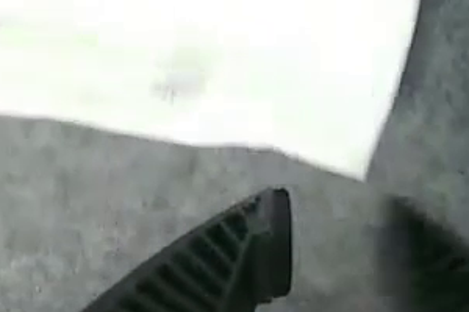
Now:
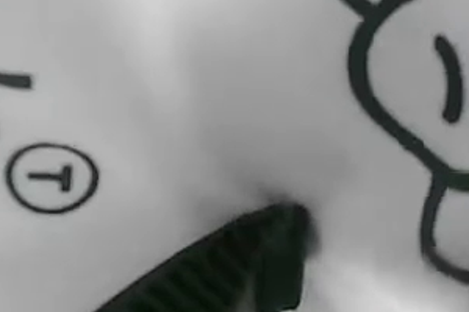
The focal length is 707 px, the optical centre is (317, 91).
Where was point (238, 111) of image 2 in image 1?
out of view
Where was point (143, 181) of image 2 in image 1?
out of view
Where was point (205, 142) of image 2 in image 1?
out of view
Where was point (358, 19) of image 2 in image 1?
out of view
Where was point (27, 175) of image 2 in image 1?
out of view
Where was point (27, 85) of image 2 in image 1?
out of view
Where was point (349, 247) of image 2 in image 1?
out of view
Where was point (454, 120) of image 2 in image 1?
out of view
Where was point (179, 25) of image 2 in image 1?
out of view
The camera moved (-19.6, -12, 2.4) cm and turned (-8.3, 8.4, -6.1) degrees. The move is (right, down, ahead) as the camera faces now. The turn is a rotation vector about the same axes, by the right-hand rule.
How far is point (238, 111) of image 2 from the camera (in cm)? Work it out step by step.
Match in image 1: out of view, so can't triangulate
Depth by eye: about 11.5 cm
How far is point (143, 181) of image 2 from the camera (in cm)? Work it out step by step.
Match in image 1: out of view, so can't triangulate
Depth by eye: about 12.6 cm
